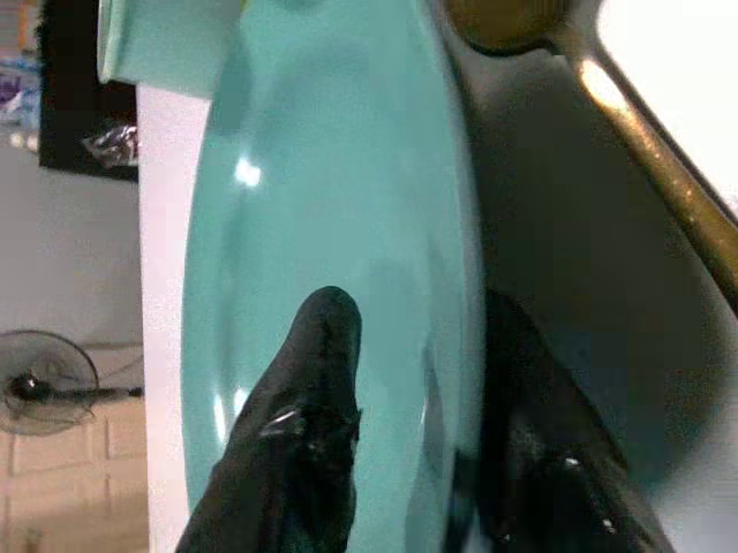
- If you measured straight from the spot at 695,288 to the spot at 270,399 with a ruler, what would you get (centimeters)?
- 7.1 cm.
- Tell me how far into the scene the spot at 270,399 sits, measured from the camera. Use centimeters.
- 6.7 cm.
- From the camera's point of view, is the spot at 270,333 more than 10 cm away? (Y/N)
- Y.
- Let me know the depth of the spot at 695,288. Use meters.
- 0.078 m.
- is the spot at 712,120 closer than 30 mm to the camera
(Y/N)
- N.
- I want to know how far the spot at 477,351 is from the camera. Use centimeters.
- 6.3 cm.
